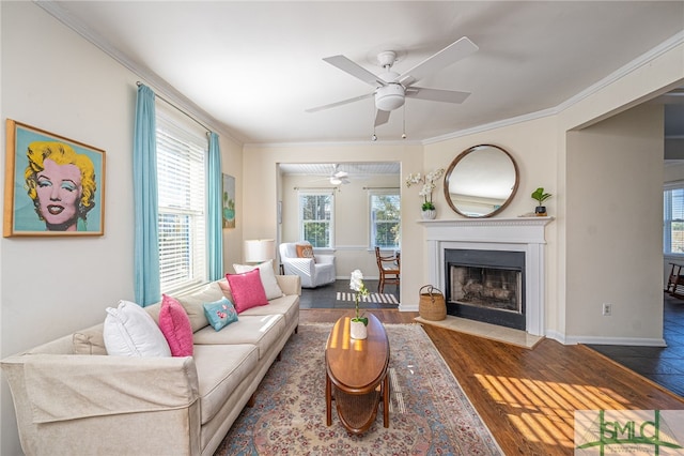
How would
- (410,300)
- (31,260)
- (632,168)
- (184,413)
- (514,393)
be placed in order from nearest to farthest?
(184,413) < (31,260) < (514,393) < (632,168) < (410,300)

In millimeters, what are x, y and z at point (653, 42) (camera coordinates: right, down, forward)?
(2379, -1416, 2008)

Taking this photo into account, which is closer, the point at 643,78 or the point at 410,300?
the point at 643,78

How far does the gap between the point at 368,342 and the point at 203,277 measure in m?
2.33

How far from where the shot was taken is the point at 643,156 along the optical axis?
2.96 meters

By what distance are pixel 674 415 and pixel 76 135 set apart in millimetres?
4597

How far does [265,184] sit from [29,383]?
11.3 ft

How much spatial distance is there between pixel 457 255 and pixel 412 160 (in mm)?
1651

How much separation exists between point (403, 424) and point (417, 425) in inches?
3.6

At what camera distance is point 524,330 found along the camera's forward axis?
338cm

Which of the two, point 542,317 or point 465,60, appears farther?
point 542,317

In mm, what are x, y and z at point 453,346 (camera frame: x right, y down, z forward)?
(1274, 1348, 3000)

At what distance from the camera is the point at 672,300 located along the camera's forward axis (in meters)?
4.75

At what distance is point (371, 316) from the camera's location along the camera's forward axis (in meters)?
2.65

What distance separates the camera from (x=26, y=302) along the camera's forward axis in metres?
1.48

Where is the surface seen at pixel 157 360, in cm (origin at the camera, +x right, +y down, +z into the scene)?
(-90, 64, 128)

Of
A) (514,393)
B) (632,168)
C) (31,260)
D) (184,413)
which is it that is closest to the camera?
(184,413)

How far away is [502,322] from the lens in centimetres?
353

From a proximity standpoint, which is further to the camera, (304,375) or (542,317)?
(542,317)

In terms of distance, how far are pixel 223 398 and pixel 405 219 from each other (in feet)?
11.3

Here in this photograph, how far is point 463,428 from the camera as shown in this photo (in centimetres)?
175

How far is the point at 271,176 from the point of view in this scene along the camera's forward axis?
14.3 feet

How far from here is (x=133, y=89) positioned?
2.21m
